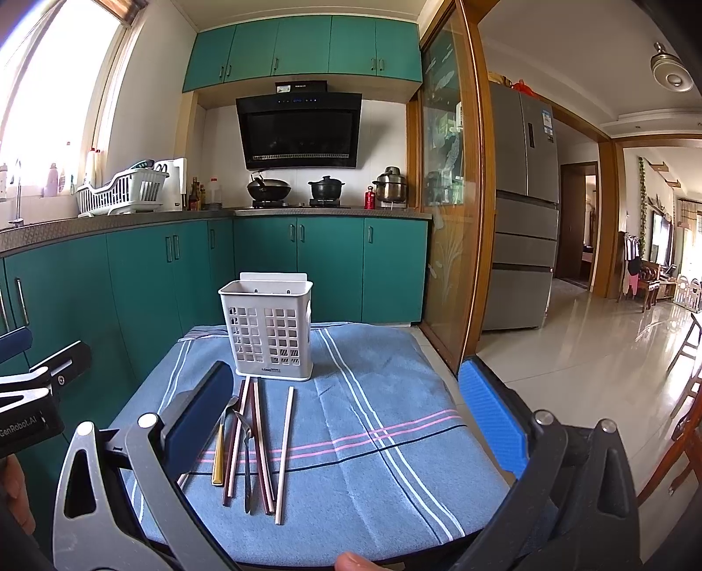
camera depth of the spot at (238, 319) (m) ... 0.398
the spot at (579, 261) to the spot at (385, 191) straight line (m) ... 3.936
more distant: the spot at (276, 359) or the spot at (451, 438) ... spot at (276, 359)
